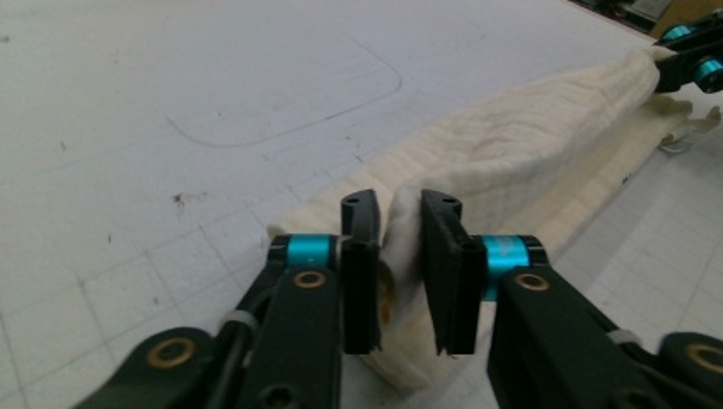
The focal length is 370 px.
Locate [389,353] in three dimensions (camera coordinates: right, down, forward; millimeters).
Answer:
(8, 40, 100)

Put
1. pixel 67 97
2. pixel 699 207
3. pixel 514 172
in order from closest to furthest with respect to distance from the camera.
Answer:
pixel 514 172 → pixel 67 97 → pixel 699 207

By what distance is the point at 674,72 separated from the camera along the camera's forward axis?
23.1 centimetres

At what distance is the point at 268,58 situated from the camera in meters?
0.23

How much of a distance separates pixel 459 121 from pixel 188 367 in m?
0.18

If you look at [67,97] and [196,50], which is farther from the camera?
[196,50]

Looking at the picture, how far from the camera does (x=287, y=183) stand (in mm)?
163

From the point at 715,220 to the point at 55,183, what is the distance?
31.7cm

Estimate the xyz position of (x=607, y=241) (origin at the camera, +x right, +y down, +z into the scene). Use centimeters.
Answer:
(11.7, 1.7, 17.5)

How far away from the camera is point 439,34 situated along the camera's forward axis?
0.31 metres

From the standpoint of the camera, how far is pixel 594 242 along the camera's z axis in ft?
0.56

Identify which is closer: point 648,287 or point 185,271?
point 185,271

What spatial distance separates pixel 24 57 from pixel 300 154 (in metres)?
0.15

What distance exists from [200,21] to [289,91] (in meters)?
0.10

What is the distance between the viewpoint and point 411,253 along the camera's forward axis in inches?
3.68

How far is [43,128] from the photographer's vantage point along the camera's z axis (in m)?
0.16

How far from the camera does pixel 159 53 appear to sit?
0.21 metres
